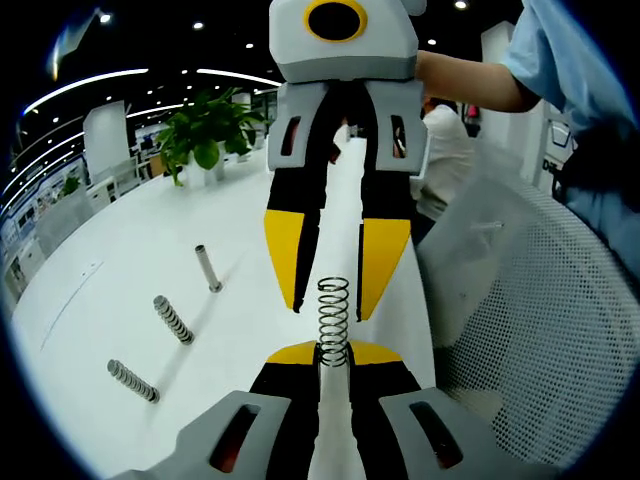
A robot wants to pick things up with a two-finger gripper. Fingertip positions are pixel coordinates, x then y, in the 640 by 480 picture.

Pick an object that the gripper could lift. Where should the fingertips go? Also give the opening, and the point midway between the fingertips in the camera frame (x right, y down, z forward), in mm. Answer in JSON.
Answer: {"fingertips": [[158, 320], [190, 323]], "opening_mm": 43, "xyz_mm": [-146, 73, 150]}

